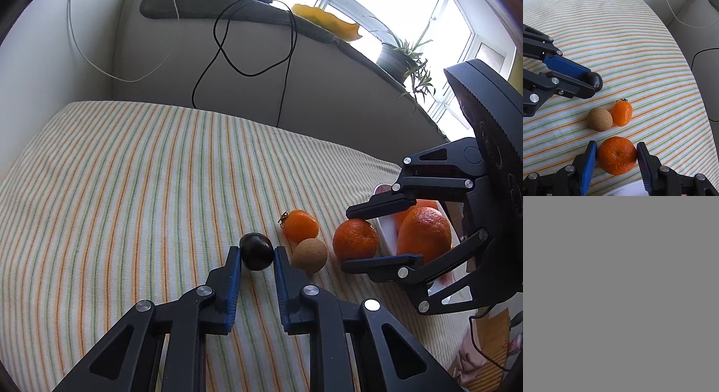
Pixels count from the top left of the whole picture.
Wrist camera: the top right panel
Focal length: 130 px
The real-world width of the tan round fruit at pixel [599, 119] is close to 0.029 metres.
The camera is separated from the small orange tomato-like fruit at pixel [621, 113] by 0.139 metres.
